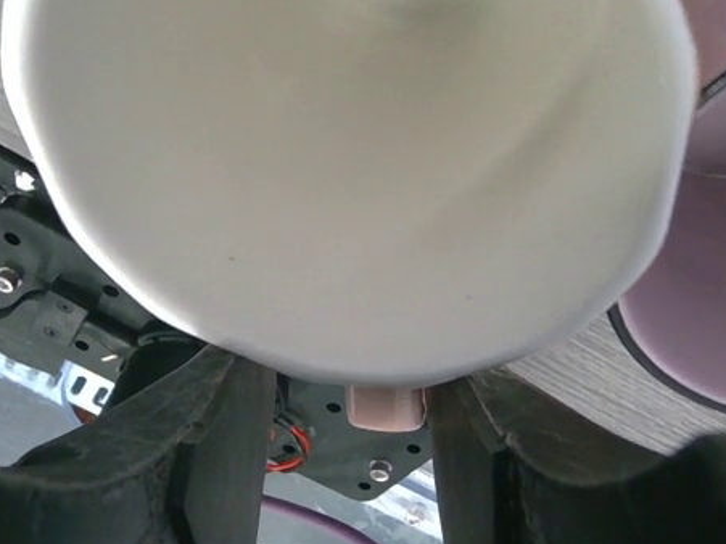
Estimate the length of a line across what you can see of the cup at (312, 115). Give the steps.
Actual span ~ 8.1 cm
Edges: (15, 115), (691, 115)
Apparent span = 691 - 15 = 676 px
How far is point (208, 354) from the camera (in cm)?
11.3
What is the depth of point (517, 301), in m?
0.097
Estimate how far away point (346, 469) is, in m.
0.318
